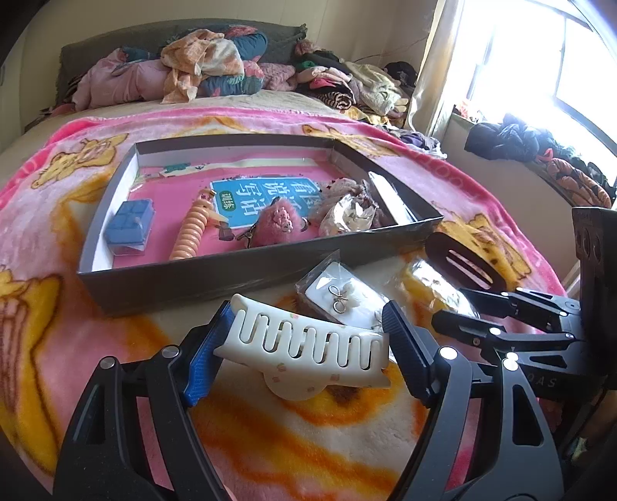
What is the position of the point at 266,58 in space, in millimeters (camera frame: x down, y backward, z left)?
(-1481, -1428, 326)

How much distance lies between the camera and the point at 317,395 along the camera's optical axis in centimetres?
10.8

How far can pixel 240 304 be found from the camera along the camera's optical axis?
0.091 metres

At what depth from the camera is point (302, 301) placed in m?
0.139

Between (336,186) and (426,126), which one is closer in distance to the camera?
(336,186)

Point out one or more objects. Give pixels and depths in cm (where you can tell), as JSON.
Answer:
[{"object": "pink furry charm", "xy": [274, 226], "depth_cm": 16.3}, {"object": "orange coil tie", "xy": [193, 231]}, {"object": "grey shallow box", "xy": [247, 270], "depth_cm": 13.1}, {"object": "blue case", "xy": [129, 226], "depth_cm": 13.3}]

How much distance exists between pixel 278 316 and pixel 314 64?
1807 mm

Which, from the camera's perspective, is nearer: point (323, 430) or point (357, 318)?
point (323, 430)

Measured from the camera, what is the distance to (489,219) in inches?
13.92

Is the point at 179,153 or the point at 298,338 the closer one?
the point at 298,338

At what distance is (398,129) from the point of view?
1468 mm

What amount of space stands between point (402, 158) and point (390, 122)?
1363mm

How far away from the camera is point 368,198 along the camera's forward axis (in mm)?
222

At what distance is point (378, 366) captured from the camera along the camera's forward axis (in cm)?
8.6

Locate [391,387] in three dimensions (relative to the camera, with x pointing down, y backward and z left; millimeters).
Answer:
(85, -118, -50)

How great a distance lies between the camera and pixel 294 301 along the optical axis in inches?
5.91

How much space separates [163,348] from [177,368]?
0.011 metres

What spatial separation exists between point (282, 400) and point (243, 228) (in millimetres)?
137
